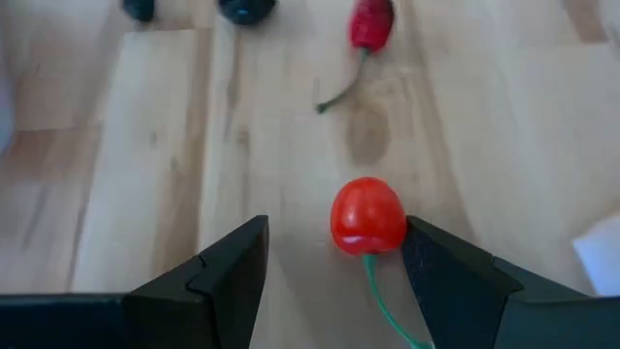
gripper move toward the green stem at x=324, y=106: Left by 0.5 cm, up by 3.8 cm, forward by 3.7 cm.
